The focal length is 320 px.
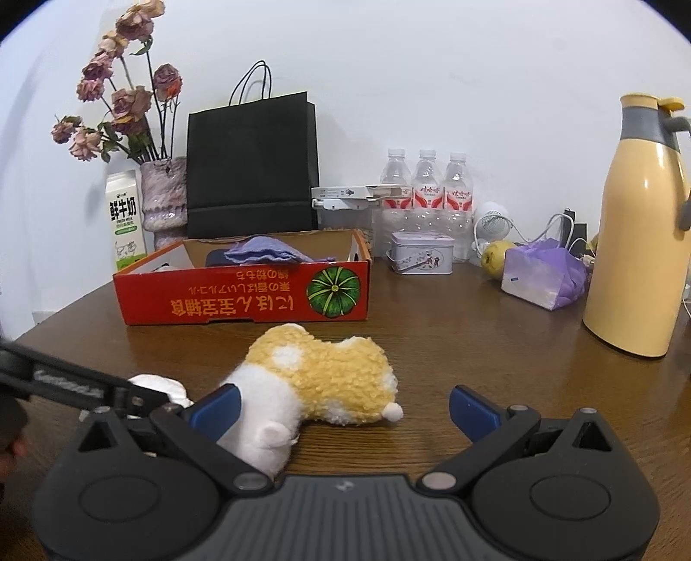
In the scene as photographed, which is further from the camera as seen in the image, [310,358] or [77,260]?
[77,260]

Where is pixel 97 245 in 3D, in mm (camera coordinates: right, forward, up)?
(-727, 712, 192)

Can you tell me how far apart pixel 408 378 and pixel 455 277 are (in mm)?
313

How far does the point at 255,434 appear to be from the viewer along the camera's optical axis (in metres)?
0.15

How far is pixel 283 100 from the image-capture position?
0.46 meters

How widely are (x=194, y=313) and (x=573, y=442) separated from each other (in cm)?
38.0

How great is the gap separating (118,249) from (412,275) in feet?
1.93

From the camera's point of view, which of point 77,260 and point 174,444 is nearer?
point 174,444

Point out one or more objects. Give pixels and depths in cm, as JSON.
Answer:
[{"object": "red cardboard box", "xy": [242, 298], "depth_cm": 35.0}]

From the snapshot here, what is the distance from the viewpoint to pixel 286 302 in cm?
35.5

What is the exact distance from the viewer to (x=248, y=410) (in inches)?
6.31

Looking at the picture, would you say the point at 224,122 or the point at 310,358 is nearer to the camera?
the point at 310,358

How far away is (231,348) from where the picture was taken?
1.022 ft

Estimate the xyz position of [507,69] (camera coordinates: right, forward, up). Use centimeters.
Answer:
(34.9, 48.5, 52.8)

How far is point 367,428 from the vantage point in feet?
0.69

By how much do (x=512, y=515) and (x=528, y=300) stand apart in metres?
0.45

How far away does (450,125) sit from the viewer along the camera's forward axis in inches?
21.95

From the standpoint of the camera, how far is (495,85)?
507mm
